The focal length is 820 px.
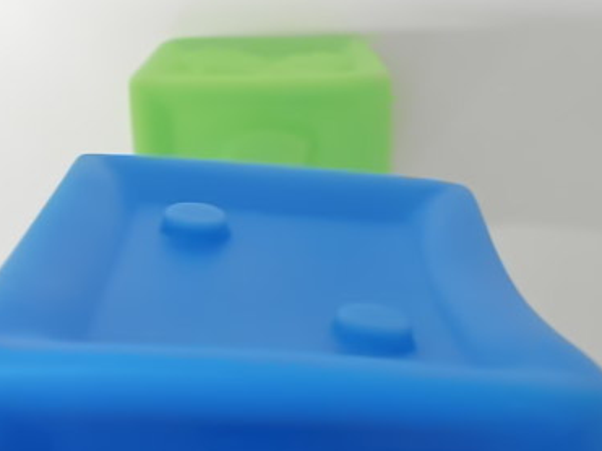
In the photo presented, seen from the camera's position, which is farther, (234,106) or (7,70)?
(7,70)

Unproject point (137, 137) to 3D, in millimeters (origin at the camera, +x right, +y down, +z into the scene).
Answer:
(-34, -18, 169)

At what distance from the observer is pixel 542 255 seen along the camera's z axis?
0.234 meters

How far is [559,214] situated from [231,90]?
110mm

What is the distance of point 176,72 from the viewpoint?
17.2 cm

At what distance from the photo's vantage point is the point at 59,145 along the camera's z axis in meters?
0.220

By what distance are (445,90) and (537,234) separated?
0.163ft

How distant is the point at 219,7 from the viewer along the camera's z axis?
0.208m

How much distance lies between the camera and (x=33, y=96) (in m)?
0.215

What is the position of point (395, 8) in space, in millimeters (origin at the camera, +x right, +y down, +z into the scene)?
(24, -56, 209)

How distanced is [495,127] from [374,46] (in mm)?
40

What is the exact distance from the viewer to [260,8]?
0.208 m

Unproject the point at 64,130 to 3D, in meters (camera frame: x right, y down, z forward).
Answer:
(-0.064, -0.025, 0.218)

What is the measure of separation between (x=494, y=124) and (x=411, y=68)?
0.027 meters

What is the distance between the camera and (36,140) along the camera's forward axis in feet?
0.719

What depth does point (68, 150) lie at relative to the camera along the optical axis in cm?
22.1

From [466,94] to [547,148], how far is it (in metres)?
0.027

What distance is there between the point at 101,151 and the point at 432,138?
0.090 meters

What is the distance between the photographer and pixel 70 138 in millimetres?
219

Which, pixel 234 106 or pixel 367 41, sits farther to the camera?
pixel 367 41

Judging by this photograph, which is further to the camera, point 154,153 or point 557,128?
point 557,128
